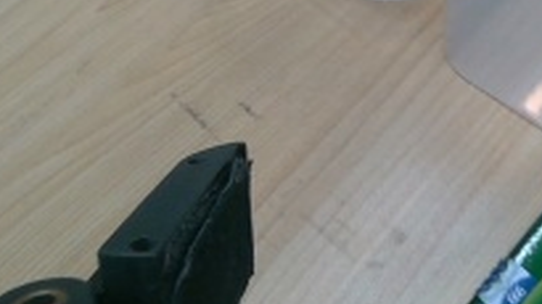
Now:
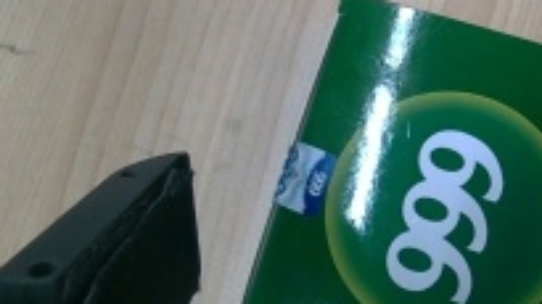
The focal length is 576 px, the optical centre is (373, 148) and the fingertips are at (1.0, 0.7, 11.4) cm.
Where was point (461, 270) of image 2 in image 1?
out of view
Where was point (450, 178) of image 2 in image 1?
out of view
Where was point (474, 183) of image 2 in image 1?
out of view
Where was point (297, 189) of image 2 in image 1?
[499, 293]
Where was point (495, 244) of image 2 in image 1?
out of view
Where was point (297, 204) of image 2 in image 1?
out of view
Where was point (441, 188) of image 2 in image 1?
out of view
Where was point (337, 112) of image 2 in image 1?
out of view
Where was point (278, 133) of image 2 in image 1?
[434, 257]
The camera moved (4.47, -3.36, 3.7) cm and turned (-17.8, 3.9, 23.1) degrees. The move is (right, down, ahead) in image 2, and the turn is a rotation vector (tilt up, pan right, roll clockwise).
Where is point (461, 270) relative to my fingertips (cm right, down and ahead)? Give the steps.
Match in image 1: out of view, so can't triangulate
Depth ~ 12.3 cm
Right of the camera = (x - centre x) * depth / focal length = (461 - 373) * 12.3 / 576 = 1.9 cm
Down from the camera = (y - centre y) * depth / focal length = (270 - 148) * 12.3 / 576 = 2.6 cm
From the fingertips = (right, down, depth) - fingertips = (1.9, 2.6, 12.3) - (1.0, 0.7, 11.4) = (0.9, 1.9, 0.9) cm
Between the fingers? no
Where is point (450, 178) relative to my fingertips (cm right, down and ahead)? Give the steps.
Match in image 1: out of view, so can't triangulate
Depth ~ 12.5 cm
Right of the camera = (x - centre x) * depth / focal length = (450 - 373) * 12.5 / 576 = 1.7 cm
Down from the camera = (y - centre y) * depth / focal length = (178 - 148) * 12.5 / 576 = 0.7 cm
From the fingertips = (right, down, depth) - fingertips = (1.7, 0.7, 12.5) - (1.0, 0.7, 11.4) = (0.7, 0.0, 1.1) cm
Between the fingers? maybe
